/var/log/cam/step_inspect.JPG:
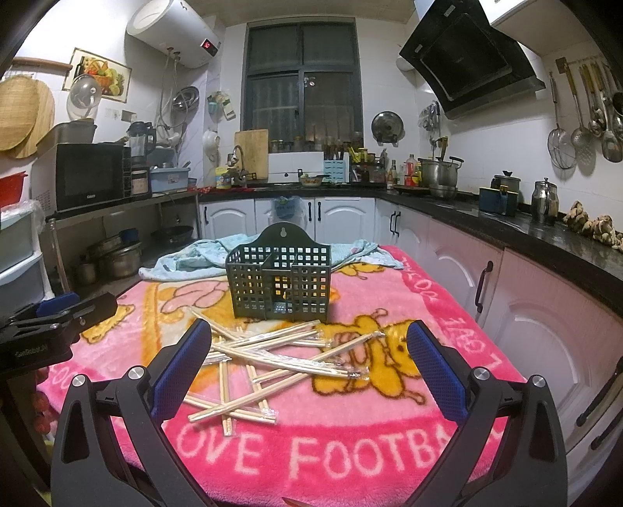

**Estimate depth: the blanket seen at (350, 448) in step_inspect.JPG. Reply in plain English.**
Depth: 7.0 inches.

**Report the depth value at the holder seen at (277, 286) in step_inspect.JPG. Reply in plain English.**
Roughly 16.5 inches from the viewpoint.

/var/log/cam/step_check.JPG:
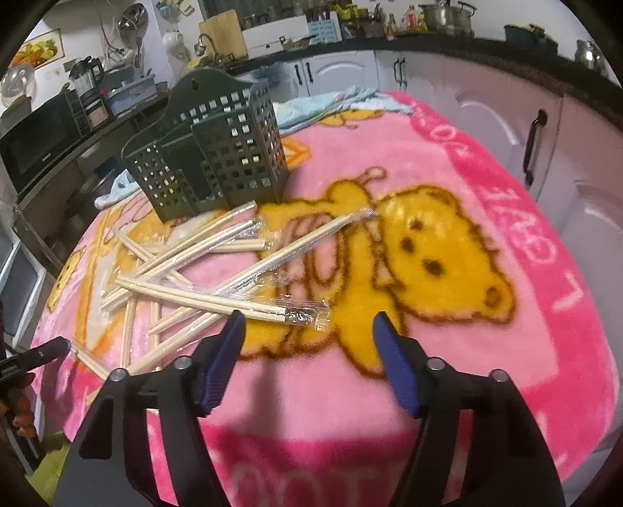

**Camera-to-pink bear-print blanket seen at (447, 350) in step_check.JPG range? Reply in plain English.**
Estimated at 4.5 inches.

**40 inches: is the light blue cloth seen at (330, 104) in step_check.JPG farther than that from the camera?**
nope

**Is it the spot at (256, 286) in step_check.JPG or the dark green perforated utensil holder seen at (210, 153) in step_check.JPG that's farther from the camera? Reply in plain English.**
The dark green perforated utensil holder seen at (210, 153) in step_check.JPG sits farther back.

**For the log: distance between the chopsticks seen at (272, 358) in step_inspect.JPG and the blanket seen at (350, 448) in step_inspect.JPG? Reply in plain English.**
It's about 6.4 inches.

